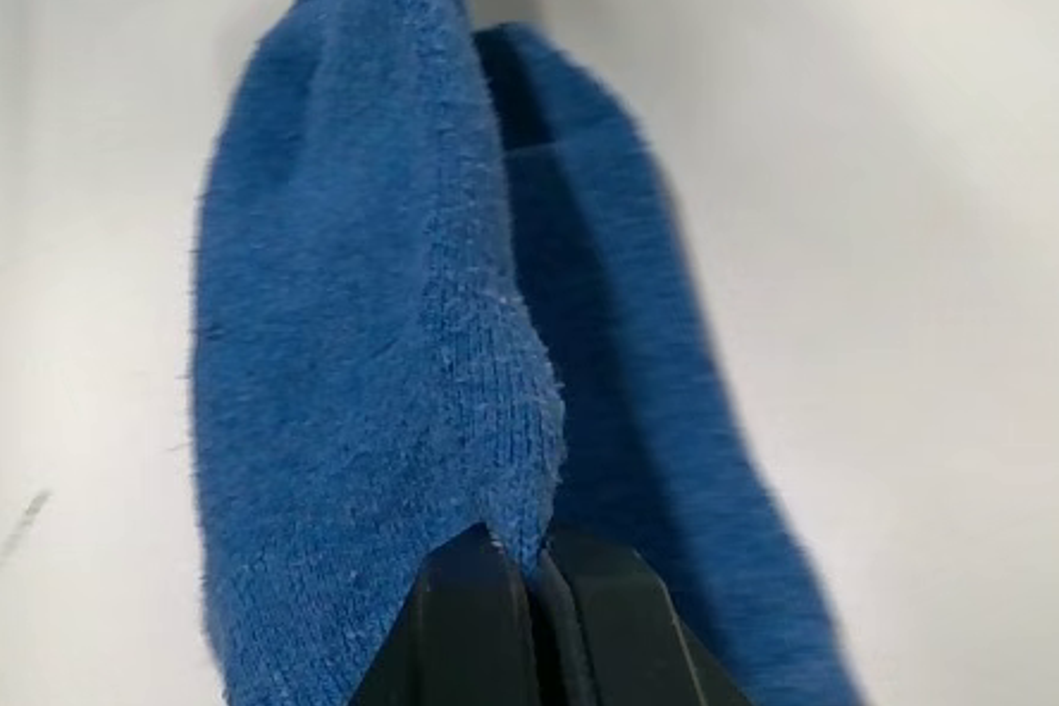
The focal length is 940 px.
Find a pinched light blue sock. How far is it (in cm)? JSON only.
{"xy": [375, 385], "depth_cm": 12.7}
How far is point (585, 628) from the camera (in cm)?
7.0
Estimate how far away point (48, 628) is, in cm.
18.1
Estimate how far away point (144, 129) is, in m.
0.236
